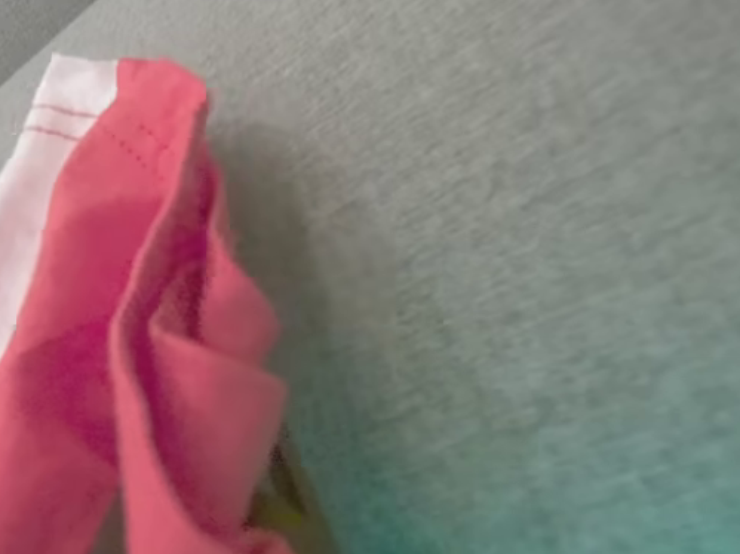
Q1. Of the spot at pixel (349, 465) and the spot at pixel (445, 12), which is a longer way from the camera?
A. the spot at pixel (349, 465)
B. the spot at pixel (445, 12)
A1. B

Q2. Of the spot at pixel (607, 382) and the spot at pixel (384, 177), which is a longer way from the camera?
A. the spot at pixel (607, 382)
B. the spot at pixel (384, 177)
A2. B

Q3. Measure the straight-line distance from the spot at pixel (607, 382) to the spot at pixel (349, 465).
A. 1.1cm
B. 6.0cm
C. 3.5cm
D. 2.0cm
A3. C

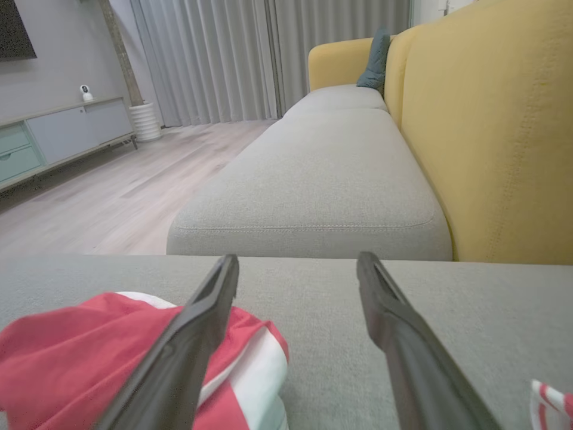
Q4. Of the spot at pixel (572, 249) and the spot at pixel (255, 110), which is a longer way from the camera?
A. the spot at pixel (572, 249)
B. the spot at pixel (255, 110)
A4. B

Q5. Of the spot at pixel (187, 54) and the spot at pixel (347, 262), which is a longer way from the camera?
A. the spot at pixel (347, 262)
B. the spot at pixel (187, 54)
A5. B

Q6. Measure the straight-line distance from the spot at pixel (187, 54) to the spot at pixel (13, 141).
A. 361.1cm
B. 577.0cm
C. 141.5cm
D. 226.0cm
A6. D

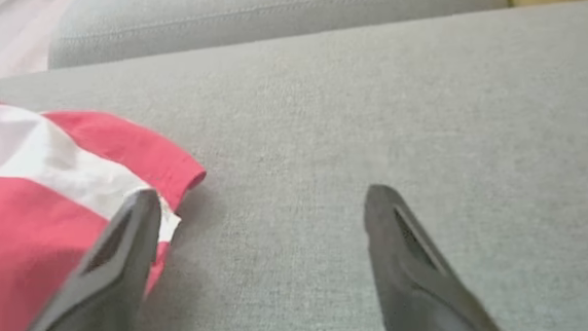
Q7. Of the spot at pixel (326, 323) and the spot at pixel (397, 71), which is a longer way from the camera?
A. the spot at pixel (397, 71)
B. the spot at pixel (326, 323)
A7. A

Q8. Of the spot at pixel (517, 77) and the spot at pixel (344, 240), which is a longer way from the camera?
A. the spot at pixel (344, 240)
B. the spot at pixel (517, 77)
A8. B

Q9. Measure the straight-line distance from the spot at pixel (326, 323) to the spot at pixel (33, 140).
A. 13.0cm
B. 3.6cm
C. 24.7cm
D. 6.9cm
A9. A

